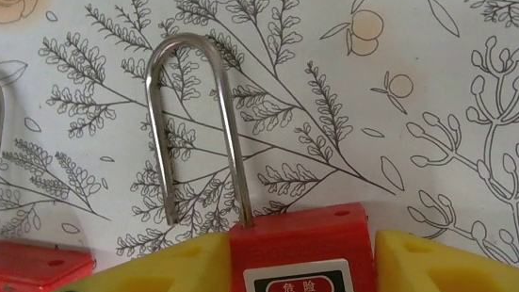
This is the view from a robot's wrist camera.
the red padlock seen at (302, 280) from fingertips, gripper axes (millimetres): 0 to the left, then 7 down, then 3 back
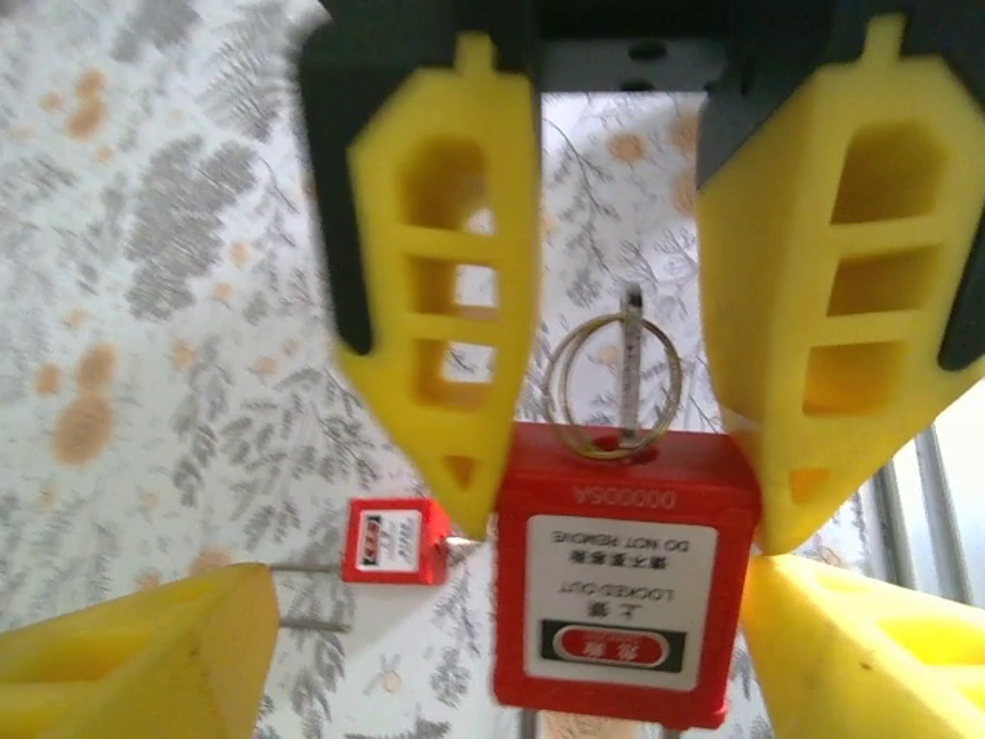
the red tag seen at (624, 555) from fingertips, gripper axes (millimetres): 17 to the right, then 10 up, then 3 back
